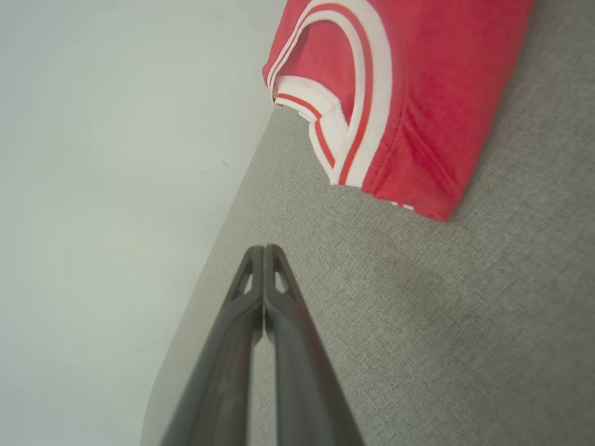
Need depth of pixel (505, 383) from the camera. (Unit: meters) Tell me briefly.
Pixel (505, 383) appears at a camera distance of 0.119 m.
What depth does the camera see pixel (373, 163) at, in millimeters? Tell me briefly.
In this image, the depth of pixel (373, 163) is roughly 145 mm.
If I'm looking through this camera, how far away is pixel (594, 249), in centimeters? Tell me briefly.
The distance between the lens and pixel (594, 249) is 10.8 cm.
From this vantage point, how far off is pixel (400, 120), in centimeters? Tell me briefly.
From the lens, pixel (400, 120) is about 13.9 cm away.
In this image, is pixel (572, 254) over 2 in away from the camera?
yes
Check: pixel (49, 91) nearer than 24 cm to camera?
no
